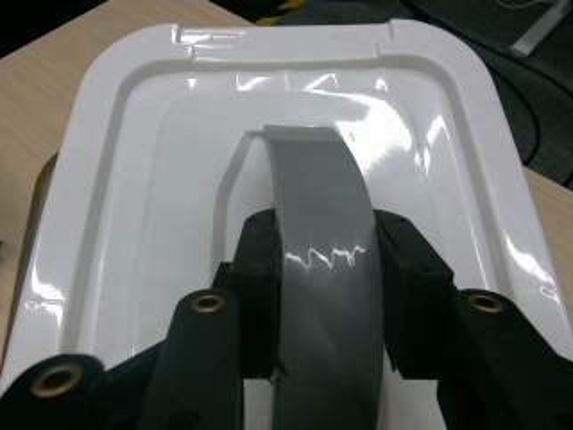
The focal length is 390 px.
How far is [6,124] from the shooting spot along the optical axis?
16.66 inches

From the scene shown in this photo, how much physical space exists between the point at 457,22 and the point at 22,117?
1.665 metres

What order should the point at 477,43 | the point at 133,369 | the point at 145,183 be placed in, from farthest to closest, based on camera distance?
the point at 477,43 → the point at 145,183 → the point at 133,369

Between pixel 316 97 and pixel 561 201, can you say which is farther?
pixel 561 201

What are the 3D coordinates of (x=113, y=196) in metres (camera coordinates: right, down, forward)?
(-0.072, -0.008, 0.163)

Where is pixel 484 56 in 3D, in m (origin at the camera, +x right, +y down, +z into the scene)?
(0.758, -0.608, 1.472)

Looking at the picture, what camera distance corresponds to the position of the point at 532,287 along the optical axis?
11.8cm

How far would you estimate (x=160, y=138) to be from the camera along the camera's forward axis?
174 mm

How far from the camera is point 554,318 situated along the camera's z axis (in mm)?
110

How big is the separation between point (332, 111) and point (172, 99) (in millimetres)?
74

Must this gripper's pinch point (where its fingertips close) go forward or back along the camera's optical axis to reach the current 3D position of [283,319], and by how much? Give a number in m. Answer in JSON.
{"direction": "back", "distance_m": 0.032}

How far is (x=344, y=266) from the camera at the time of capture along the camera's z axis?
0.084m

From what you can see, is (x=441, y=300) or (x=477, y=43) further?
(x=477, y=43)

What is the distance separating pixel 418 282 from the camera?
7.2 cm

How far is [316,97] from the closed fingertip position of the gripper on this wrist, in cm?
9.0

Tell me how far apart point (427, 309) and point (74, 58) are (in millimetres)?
540

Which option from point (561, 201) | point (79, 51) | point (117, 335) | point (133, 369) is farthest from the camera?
point (79, 51)

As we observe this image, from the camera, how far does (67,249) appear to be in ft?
0.440

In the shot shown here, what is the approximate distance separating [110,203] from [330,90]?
10.9 cm

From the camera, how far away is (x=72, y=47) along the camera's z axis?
49.0cm

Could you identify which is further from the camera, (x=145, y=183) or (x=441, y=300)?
(x=145, y=183)

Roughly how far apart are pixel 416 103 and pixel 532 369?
14.6 cm

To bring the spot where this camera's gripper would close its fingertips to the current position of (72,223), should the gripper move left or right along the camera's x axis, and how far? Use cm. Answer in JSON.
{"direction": "left", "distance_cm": 8.8}

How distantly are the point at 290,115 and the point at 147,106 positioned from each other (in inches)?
2.59

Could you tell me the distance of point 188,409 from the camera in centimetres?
4.7

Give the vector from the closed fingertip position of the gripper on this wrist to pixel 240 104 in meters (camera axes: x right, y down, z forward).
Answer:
(-0.031, -0.057, 0.067)

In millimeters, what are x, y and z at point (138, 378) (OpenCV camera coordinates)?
(-24, 27, 63)
